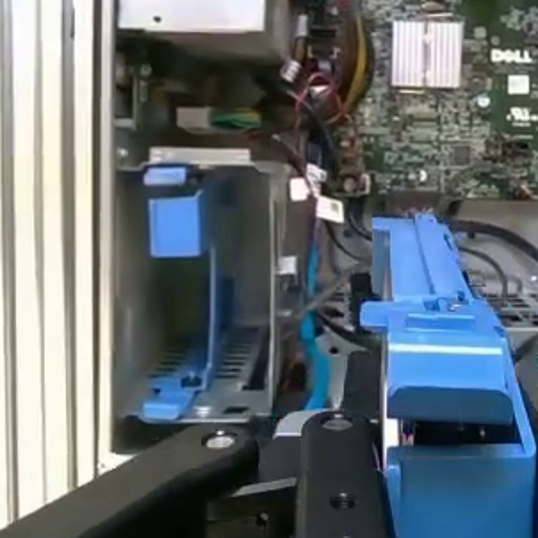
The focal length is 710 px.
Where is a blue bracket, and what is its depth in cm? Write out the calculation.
Pixel: (462, 497)
Edges: (384, 400), (517, 380)
Apparent size = √((517 - 384)² + (400 - 380)²) = 134 px
Actual size ≈ 2.1 cm
Distance from the camera = focal length · actual size / apparent size = 710 · 2.1 / 134 = 11.1 cm
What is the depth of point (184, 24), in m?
0.305
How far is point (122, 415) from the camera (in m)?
0.313
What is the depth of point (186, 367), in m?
0.365
